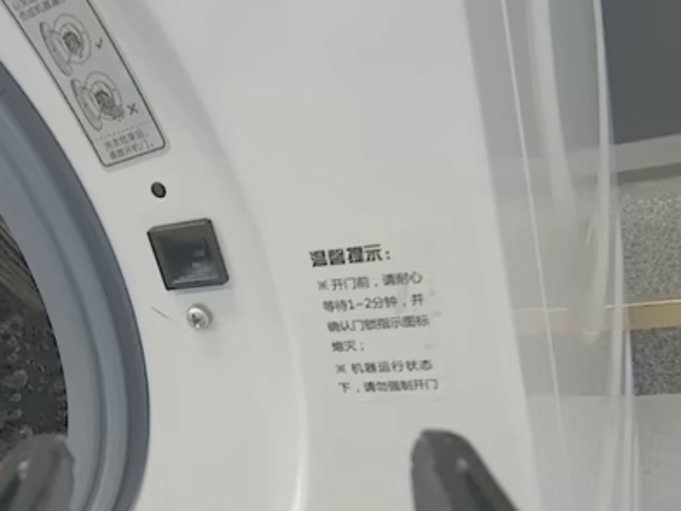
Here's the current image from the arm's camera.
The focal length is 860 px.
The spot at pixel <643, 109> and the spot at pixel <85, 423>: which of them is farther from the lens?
The spot at pixel <643, 109>
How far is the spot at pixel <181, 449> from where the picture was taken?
About 0.317m
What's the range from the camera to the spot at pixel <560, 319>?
About 0.299m
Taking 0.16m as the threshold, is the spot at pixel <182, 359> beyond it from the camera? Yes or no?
Yes
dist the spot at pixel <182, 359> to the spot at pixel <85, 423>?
About 0.055m
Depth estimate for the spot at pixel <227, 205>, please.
About 0.262m
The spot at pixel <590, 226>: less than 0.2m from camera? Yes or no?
No
